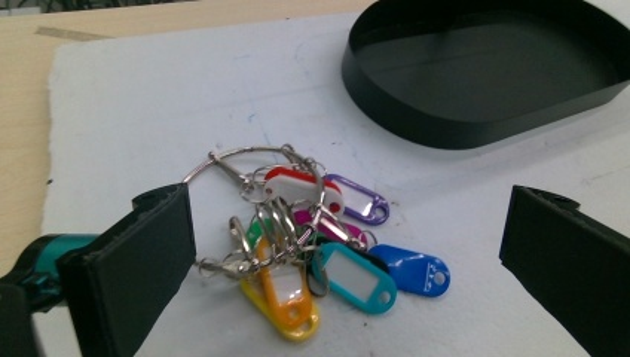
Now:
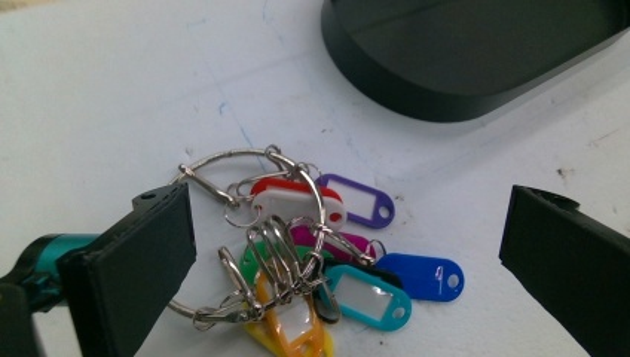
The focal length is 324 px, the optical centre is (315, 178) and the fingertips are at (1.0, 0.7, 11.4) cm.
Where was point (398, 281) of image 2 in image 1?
[386, 268]
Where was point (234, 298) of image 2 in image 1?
[236, 255]
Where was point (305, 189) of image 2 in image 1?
[310, 179]
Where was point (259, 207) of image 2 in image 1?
[269, 191]
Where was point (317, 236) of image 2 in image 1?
[315, 214]
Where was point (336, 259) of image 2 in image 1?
[330, 239]
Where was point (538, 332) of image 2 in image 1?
[524, 341]
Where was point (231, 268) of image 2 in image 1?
[237, 236]
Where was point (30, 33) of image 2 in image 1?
[117, 54]
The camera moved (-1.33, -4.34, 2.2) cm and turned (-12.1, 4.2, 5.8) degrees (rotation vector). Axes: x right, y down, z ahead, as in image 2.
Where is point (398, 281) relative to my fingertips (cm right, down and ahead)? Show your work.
Match in image 1: (386, 268)
Lens distortion: small
Without the rotation = (386, 268) rotated by (12.1, -4.2, -5.8) degrees = (364, 191)
Disparity in y = 191 - 281 = -90 px
Pixels from centre = 191 - 178 = 13 px
Depth = (focal length * move down - pixels from centre * move ahead) / disparity = (324 * (-4.34) - 13 * 2.2) / (-90) = (-1406.16 - 28.6) / (-90) = -1434.76 / (-90) = 15.9 cm
Right of the camera = (x - centre x) * depth / focal length = (398 - 315) * 15.9 / 324 = 4.1 cm
Down from the camera = (y - centre y) * depth / focal length = (281 - 178) * 15.9 / 324 = 5.1 cm
Offset = (right, down, depth) - fingertips = (4.1, 5.1, 15.9) - (1.0, 0.7, 11.4) = (3.1, 4.4, 4.5) cm
Between the fingers? no
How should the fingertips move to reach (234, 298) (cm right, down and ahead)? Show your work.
Match in image 1: (236, 255)
Lens distortion: small
Without the rotation = (236, 255) rotated by (12.1, -4.2, -5.8) degrees = (218, 195)
Disparity in y = 195 - 298 = -103 px
Pixels from centre = 195 - 178 = 17 px
Depth = (focal length * move down - pixels from centre * move ahead) / disparity = (324 * (-4.34) - 17 * 2.2) / (-103) = (-1406.16 - 37.4) / (-103) = -1443.56 / (-103) = 14.0 cm
Right of the camera = (x - centre x) * depth / focal length = (234 - 315) * 14.0 / 324 = -3.5 cm
Down from the camera = (y - centre y) * depth / focal length = (298 - 178) * 14.0 / 324 = 5.2 cm
Offset = (right, down, depth) - fingertips = (-3.5, 5.2, 14.0) - (1.0, 0.7, 11.4) = (-4.5, 4.5, 2.6) cm
Between the fingers? no
